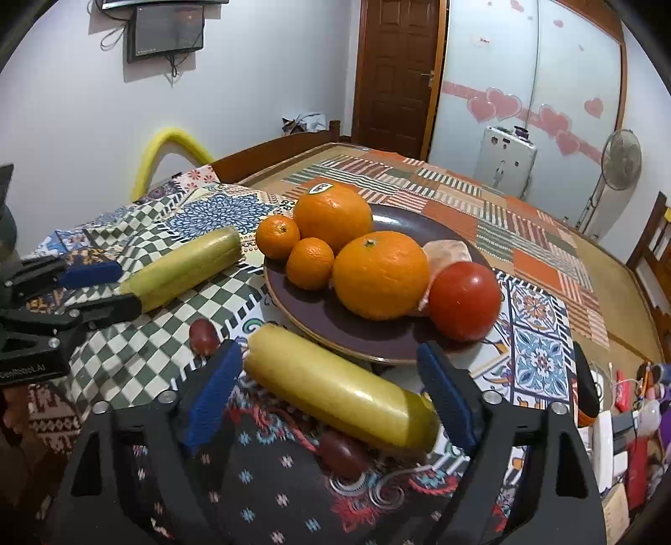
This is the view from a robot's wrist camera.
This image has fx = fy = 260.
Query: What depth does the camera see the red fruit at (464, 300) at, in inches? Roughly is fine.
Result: In camera coordinates, the red fruit at (464, 300) has a depth of 5 in.
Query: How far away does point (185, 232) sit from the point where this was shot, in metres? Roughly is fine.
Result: The depth of point (185, 232) is 0.27 m.
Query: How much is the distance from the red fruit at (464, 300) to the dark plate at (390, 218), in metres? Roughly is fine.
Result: The distance separating the red fruit at (464, 300) and the dark plate at (390, 218) is roughly 0.16 m.
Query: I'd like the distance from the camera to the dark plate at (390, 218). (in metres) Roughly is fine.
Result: The estimated depth of the dark plate at (390, 218) from the camera is 0.27 m.
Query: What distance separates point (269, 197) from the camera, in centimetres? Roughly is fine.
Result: The distance between the lens and point (269, 197) is 34 cm.
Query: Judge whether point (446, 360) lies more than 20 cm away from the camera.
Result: No.
